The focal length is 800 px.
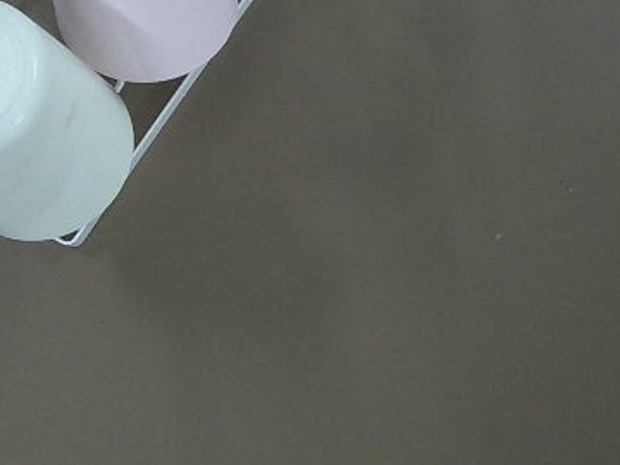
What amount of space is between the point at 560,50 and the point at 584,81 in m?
0.021

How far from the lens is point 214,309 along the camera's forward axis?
39.8 cm

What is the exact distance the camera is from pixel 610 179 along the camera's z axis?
417mm

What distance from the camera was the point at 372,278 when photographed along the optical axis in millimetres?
405

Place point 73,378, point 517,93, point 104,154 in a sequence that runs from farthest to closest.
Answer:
point 517,93 > point 73,378 > point 104,154

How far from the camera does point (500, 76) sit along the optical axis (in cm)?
41.8

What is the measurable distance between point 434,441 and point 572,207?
0.138 meters

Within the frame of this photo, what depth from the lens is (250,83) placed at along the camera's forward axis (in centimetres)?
40.9

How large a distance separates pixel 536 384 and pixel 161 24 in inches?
9.98

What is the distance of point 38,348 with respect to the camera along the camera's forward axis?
15.40 inches

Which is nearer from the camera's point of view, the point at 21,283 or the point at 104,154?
the point at 104,154

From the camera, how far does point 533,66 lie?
42.0 centimetres

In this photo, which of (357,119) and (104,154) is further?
(357,119)

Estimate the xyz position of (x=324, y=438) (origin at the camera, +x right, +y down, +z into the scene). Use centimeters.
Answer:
(0.7, 9.9, 39.6)

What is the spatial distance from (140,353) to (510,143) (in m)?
0.215

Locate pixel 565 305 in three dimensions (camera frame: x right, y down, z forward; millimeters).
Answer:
(129, 37, 410)

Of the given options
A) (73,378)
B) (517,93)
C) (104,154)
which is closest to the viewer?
(104,154)

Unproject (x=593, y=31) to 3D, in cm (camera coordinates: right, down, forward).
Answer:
(15.2, -10.8, 42.4)

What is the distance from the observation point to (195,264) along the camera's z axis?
400 millimetres

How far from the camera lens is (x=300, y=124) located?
16.11 inches

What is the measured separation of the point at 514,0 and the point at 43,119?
0.274m

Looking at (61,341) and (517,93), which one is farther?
(517,93)

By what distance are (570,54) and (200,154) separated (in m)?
0.203
